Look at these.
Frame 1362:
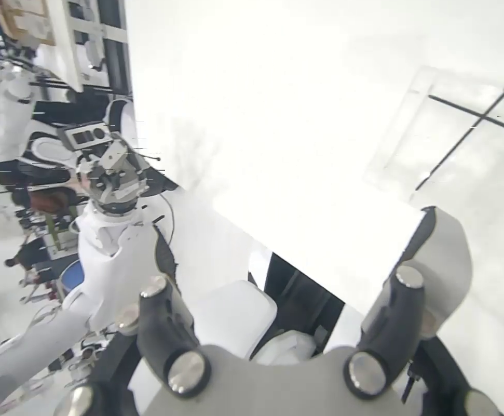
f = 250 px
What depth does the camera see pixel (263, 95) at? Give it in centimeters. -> 32.0 cm
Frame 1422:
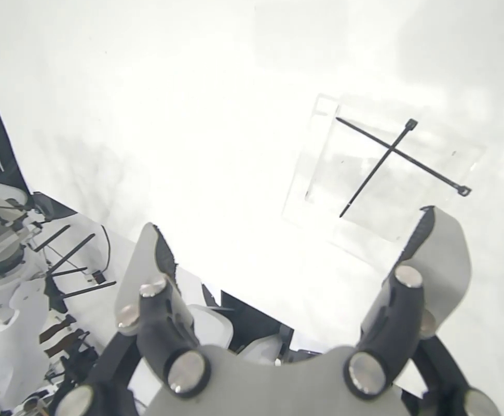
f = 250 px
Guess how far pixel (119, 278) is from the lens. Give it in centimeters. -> 251.2 cm
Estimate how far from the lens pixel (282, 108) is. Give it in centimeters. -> 19.3 cm
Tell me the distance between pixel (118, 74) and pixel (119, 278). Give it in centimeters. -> 263.9 cm
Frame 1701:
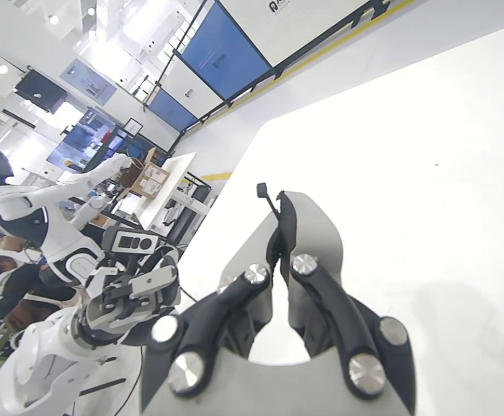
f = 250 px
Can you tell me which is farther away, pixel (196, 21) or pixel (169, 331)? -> pixel (196, 21)
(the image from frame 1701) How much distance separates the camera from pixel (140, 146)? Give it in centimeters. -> 406.1 cm
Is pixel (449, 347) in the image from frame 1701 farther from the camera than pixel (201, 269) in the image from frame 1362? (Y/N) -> N
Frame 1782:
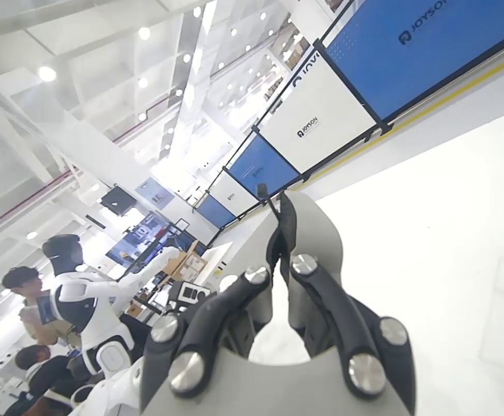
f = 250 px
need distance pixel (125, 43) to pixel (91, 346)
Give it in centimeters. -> 646.6 cm
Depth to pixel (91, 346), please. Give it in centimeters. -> 152.1 cm
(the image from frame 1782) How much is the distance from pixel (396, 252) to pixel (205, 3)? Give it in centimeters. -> 796.7 cm
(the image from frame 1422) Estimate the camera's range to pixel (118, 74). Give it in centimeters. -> 29.2 cm
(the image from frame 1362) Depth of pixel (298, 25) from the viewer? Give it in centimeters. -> 25.8 cm
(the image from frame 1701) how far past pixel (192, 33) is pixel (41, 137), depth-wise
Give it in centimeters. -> 164.8 cm
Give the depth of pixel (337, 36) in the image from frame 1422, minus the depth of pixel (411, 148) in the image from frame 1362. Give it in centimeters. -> -4.5 cm
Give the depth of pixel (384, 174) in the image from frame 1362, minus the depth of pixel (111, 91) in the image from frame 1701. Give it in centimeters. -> -445.5 cm
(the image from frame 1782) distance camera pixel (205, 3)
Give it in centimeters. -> 620.6 cm
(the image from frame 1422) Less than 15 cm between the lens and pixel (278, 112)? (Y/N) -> N
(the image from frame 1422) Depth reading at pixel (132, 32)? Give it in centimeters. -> 25.6 cm
